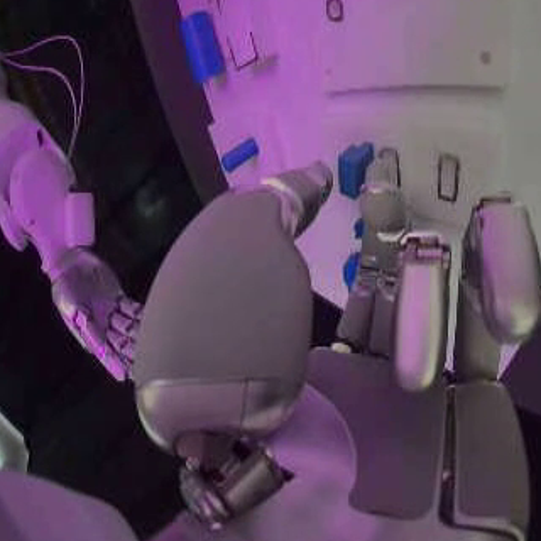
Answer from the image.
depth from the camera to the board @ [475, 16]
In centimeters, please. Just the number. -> 4.4
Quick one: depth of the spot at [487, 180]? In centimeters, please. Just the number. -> 7.9
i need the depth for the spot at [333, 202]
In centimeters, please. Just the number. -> 19.0
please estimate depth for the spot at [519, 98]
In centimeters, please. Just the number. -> 4.8
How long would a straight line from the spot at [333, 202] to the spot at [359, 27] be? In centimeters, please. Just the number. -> 11.7
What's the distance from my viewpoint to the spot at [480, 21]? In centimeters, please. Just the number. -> 4.3
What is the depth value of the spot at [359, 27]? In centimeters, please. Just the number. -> 8.9
